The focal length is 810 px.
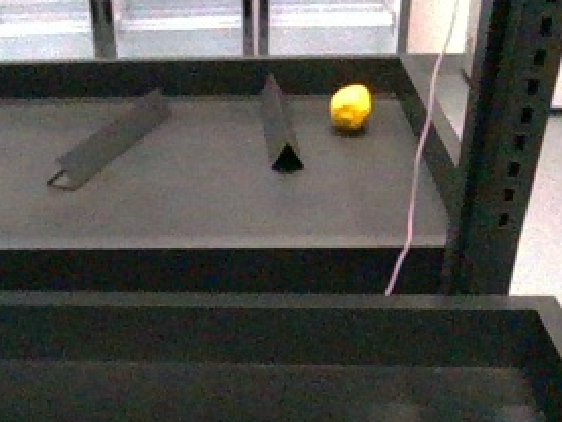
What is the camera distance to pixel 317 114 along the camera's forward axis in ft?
4.82

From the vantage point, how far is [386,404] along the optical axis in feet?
2.50

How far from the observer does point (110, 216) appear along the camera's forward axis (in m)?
1.08

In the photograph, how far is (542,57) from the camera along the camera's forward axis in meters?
0.73

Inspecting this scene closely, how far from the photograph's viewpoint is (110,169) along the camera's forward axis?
1.23 meters

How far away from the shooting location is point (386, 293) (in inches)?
34.72

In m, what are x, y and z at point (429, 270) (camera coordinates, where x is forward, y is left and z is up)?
(0.883, -0.158, -0.066)

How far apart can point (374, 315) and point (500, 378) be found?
0.14 m

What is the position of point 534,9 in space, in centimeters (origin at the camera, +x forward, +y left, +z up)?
(70.9, -20.6, 16.2)

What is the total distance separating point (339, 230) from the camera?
1048mm

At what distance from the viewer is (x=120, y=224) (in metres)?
1.07

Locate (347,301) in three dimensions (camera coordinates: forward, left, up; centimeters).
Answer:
(80.6, -6.6, -9.0)

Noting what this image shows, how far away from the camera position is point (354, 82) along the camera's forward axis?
1.58 m
